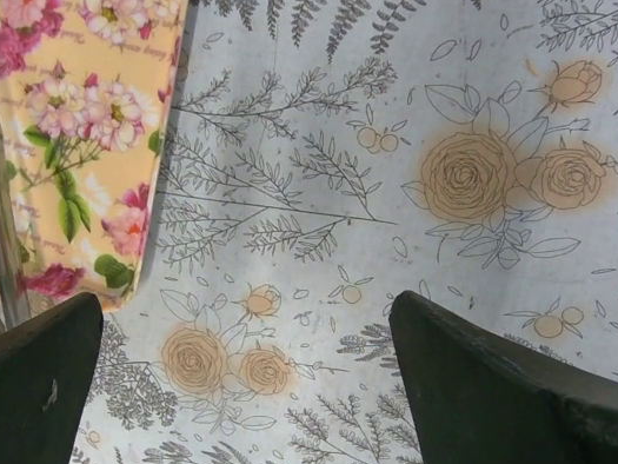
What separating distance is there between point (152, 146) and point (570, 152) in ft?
0.648

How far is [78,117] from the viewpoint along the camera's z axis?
0.269 metres

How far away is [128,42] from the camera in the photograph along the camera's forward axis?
258 mm

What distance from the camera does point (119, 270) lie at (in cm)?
27.9

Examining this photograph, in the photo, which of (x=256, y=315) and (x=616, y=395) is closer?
(x=616, y=395)

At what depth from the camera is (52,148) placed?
27.4cm

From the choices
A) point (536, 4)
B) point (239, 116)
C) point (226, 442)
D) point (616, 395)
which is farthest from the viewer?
point (226, 442)

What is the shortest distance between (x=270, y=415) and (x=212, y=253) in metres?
0.094

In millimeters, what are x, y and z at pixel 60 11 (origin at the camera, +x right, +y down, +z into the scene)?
(-135, -120, 262)

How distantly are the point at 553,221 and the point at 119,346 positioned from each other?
0.236 metres

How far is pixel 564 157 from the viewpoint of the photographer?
0.233 m

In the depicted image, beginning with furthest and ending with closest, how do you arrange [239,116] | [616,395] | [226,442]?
[226,442]
[239,116]
[616,395]

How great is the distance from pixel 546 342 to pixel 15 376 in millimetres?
226

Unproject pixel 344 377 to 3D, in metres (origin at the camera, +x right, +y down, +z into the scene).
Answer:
(0.017, 0.075, 0.266)

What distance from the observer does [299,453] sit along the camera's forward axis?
276 millimetres

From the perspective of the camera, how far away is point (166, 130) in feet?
0.858

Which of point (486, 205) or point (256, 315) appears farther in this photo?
point (256, 315)

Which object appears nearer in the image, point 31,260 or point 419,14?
point 419,14

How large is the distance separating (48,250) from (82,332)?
186 millimetres

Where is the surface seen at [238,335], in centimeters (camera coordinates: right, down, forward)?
(-3.9, 5.6, 27.4)

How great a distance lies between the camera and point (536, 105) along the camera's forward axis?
0.762ft

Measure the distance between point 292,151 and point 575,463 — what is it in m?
0.202

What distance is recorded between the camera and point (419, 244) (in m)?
0.249
